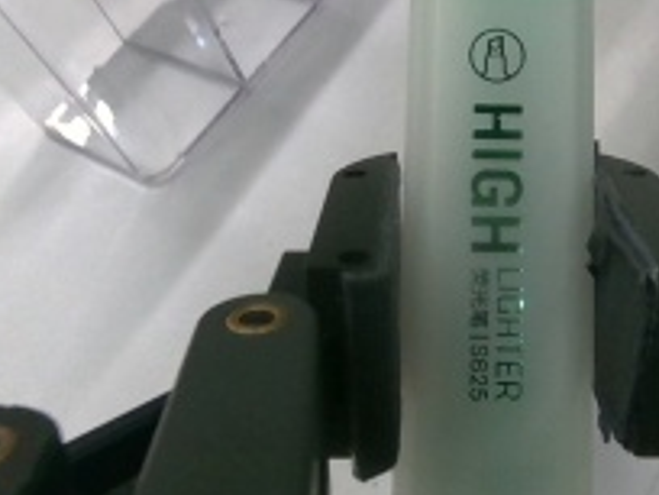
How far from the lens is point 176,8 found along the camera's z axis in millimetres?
202

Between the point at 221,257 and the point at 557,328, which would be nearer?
the point at 557,328

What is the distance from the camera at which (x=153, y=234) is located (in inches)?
8.24

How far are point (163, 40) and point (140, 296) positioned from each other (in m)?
0.070

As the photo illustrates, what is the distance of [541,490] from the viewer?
9.0cm

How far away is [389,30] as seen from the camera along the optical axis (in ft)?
0.738

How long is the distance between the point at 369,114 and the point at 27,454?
16.1cm

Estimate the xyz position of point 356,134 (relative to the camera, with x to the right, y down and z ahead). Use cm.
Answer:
(0.9, -3.3, 20.7)

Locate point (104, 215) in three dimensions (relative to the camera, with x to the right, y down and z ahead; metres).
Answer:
(-0.064, -0.009, 0.219)

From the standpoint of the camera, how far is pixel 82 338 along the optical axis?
19.7 cm

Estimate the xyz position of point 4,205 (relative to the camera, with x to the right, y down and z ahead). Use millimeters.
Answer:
(-98, -12, 234)

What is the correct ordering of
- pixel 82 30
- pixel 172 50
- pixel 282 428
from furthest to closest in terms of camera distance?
pixel 172 50, pixel 82 30, pixel 282 428

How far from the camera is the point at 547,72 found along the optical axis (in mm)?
84

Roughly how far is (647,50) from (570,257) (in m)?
0.132

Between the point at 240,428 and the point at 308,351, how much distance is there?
0.013 m

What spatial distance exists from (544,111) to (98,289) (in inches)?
5.96

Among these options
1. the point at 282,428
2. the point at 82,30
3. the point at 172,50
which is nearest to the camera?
the point at 282,428

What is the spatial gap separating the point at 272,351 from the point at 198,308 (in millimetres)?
122

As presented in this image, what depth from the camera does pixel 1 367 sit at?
0.200 m

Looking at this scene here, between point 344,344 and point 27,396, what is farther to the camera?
point 27,396

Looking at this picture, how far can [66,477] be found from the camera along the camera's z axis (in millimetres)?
65

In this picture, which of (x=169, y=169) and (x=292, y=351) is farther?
(x=169, y=169)

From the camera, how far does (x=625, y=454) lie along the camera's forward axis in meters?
0.137
